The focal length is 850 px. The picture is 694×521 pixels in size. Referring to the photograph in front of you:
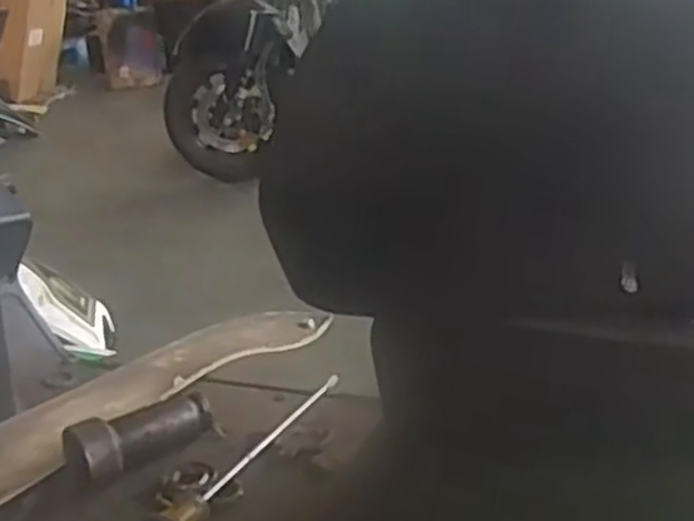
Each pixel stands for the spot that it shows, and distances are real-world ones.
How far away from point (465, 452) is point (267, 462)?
339mm

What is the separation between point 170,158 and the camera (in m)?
2.623

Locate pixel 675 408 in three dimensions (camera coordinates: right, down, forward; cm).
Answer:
(12.1, 5.5, 32.1)

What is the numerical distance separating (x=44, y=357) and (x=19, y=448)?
205 millimetres

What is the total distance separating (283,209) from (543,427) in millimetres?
168

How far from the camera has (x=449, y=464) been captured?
15.88 inches

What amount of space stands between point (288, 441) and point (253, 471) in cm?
4.7

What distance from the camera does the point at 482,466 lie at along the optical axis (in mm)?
383

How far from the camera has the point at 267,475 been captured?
684mm

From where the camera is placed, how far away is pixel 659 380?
1.068ft

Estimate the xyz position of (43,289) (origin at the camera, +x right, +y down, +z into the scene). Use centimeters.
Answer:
(-62.6, 6.1, 170.0)

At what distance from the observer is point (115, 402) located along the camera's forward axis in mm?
842

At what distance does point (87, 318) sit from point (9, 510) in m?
1.101

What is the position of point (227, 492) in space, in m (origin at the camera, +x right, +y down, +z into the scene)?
(-0.095, 0.185, 0.666)

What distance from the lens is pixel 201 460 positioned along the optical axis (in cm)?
72.3

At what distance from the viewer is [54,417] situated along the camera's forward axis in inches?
31.14

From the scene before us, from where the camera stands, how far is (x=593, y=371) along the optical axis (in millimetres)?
342
